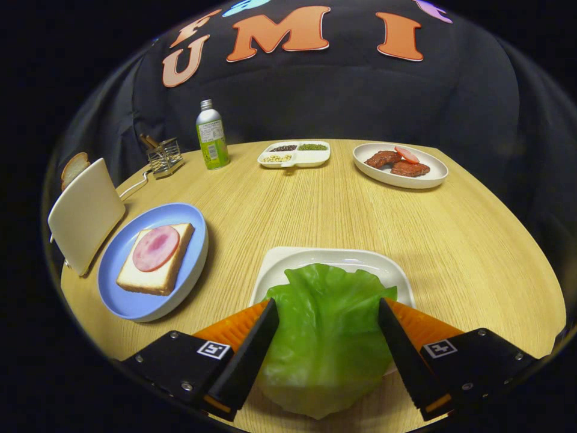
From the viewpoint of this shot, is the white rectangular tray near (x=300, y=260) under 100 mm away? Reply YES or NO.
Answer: NO
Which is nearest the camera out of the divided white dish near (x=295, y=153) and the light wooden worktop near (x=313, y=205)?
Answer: the light wooden worktop
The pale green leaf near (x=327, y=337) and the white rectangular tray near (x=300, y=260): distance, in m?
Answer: 0.090 m
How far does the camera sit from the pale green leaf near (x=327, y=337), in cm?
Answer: 11.3 cm
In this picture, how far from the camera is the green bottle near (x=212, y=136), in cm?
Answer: 39.8 cm
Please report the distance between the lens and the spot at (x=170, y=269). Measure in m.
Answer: 0.179 m
